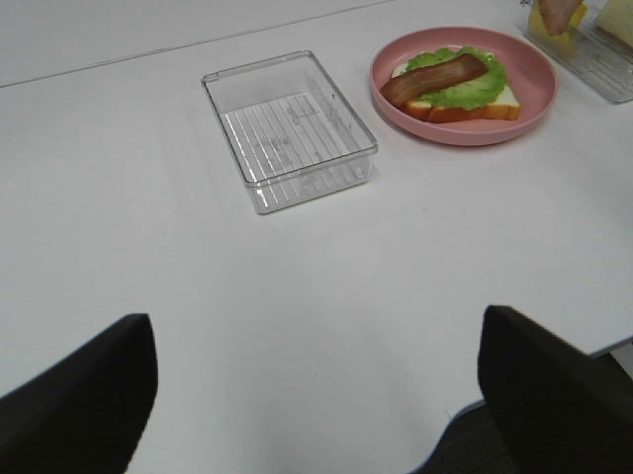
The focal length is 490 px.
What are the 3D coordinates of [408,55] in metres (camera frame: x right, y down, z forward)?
(0.121, -0.205, 0.628)

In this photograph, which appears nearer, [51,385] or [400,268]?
[51,385]

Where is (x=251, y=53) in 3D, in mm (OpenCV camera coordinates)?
(-85, -220, 666)

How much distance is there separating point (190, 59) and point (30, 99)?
203 mm

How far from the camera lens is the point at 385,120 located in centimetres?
56.4

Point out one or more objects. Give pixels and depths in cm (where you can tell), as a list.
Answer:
- clear tray (289,129)
- plate (534,110): 54.8 cm

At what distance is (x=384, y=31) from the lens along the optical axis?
69.2 cm

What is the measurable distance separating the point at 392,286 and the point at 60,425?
35.6 centimetres

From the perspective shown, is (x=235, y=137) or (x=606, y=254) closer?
(x=606, y=254)

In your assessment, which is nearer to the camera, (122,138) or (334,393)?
(334,393)

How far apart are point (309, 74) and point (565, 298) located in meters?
0.361

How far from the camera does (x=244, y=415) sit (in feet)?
1.150

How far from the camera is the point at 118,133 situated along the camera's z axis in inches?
22.20

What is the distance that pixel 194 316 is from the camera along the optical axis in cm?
40.5

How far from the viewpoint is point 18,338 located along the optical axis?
15.65 inches

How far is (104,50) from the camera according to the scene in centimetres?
68.2

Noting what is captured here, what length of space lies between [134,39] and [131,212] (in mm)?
338

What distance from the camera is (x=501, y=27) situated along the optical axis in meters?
0.688
